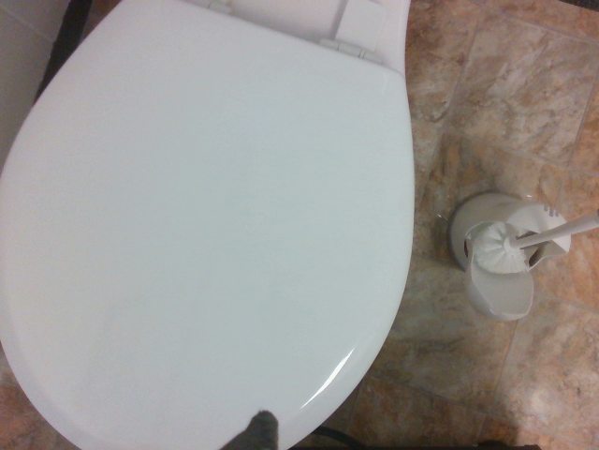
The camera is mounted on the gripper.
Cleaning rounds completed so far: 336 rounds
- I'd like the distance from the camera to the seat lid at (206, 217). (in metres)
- Estimated at 0.443 m.
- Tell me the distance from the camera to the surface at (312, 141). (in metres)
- The surface at (312, 141) sits about 0.449 m away.
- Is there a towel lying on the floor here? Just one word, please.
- No
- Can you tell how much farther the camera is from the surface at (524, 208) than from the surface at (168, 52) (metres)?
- My estimate is 0.217 m.
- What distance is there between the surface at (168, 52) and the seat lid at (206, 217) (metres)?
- About 0.139 m apart.
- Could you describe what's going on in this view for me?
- The camera looks down on a toilet with its white lid closed. To the right, a white toilet brush sits in its holder on a floor of brown and tan marbled tiles. A dark gripper tip pokes in at the bottom edge.
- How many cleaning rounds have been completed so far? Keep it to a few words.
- 336 rounds
